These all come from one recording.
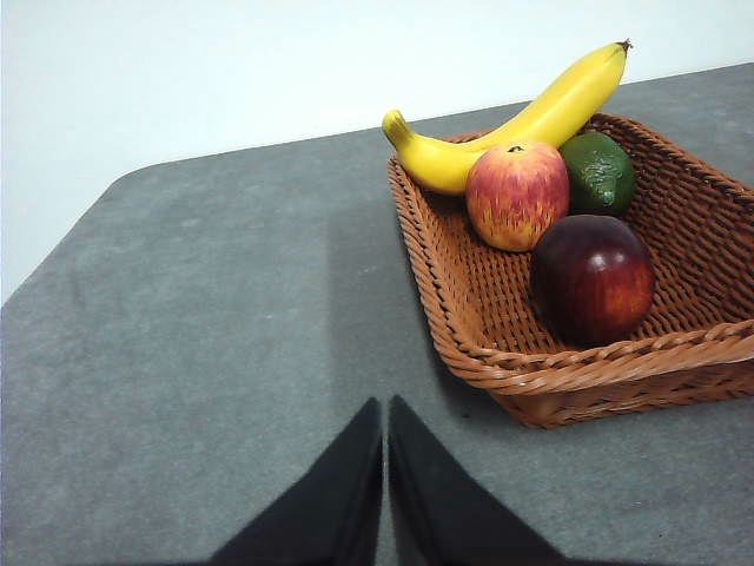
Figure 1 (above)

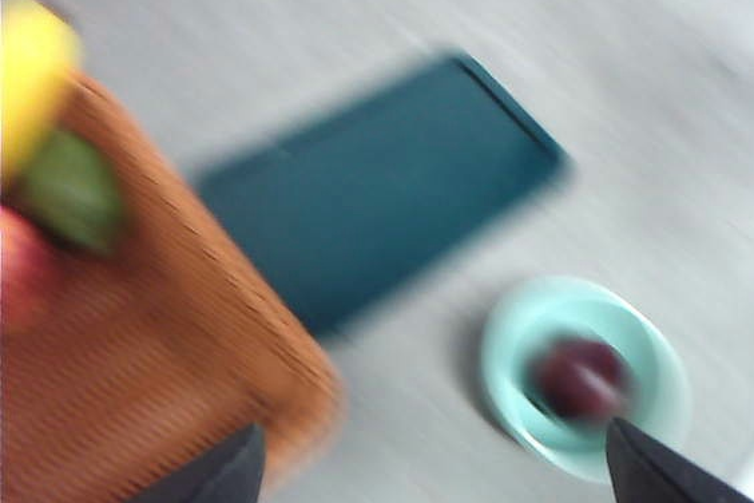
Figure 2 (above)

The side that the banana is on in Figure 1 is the right.
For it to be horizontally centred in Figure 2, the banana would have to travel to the right.
